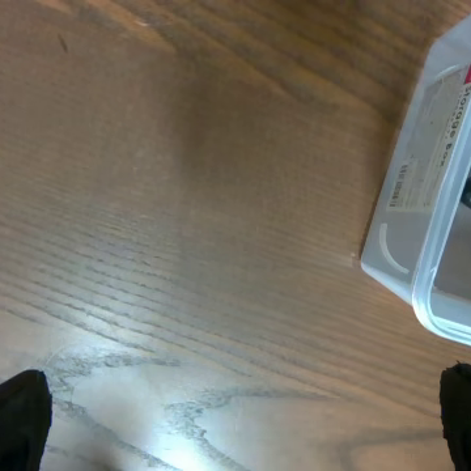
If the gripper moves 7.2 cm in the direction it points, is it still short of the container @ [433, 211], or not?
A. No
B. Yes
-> B
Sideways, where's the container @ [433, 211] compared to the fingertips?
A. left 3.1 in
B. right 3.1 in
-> B
